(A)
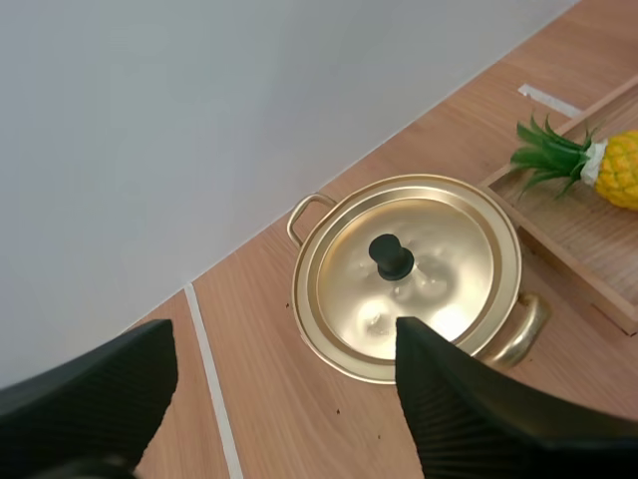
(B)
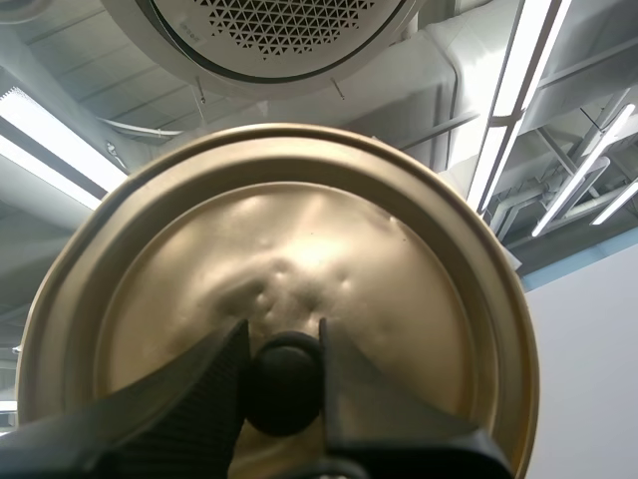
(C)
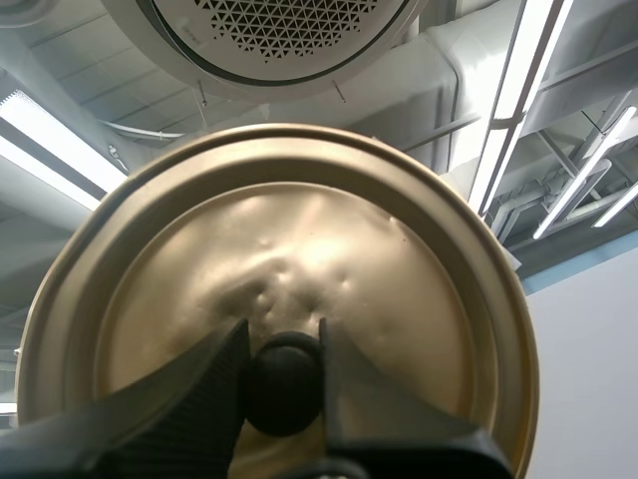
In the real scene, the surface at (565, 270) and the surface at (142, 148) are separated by one hundred forty-eight inches, point to point.
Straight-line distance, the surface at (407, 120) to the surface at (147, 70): forty-nine inches.
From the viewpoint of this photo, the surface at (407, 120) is seventy-eight inches away.
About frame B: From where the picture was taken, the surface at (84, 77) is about sixty-three inches away.
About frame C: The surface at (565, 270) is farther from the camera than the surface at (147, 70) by eighty inches.
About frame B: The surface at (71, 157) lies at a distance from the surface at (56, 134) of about four inches.
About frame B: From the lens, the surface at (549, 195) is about one hundred thirty-one inches away.
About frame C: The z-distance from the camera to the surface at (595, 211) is one hundred forty inches.
